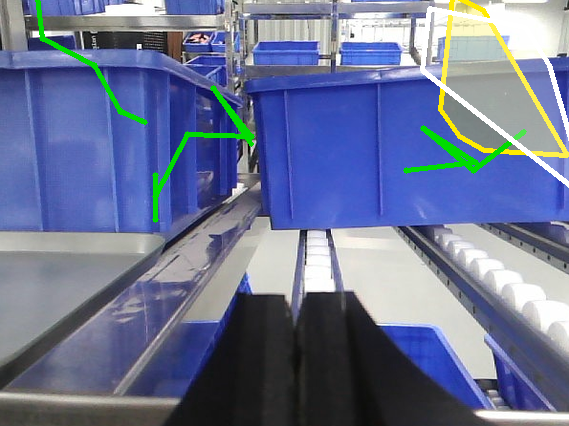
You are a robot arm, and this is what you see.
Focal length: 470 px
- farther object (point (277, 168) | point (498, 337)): point (277, 168)
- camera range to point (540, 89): 49 cm
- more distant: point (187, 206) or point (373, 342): point (187, 206)
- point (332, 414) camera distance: 7 cm
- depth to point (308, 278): 37 cm
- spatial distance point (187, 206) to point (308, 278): 20 cm
